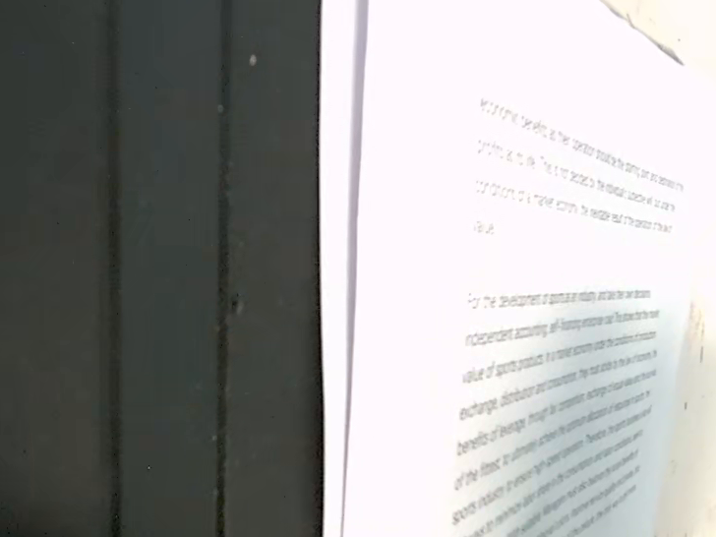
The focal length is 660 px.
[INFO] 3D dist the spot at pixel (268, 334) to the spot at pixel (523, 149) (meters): 0.083
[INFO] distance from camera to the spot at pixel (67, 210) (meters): 0.063
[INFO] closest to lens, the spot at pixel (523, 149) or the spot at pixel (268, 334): spot at pixel (268, 334)
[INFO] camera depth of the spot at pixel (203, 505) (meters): 0.076
